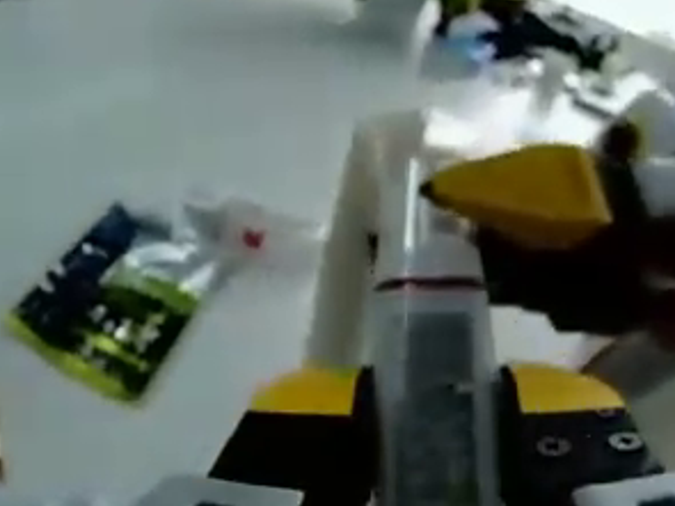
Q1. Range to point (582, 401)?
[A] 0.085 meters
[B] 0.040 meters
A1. [A]

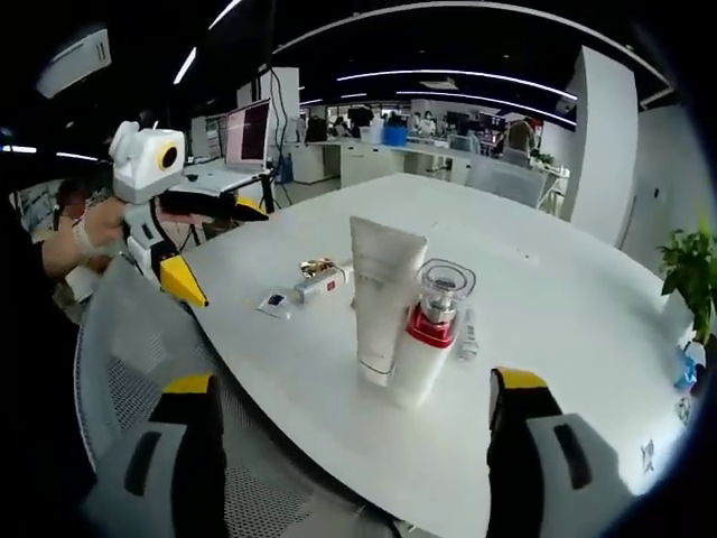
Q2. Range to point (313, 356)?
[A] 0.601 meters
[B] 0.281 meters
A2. [B]

